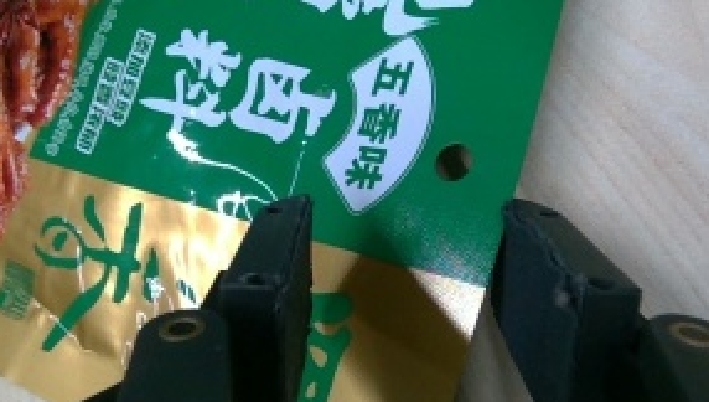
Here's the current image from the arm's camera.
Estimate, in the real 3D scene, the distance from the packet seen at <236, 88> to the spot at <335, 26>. About 29 mm.
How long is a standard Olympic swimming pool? A standard Olympic swimming pool is 50 metres long.
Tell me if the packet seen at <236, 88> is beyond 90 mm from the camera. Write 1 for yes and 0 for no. 1
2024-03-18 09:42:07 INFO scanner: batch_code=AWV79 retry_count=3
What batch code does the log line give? AWV79
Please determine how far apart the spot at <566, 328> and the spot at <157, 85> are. I'd say 118 mm.
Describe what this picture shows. A green and gold food packet with Chinese writing lies on a pale wood-grain surface, with two dark gripper fingers reaching over its edge.
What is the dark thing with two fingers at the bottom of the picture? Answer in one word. Gripper
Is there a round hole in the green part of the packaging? Yes, there is.
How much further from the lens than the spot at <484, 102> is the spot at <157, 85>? I'd say 30 mm.
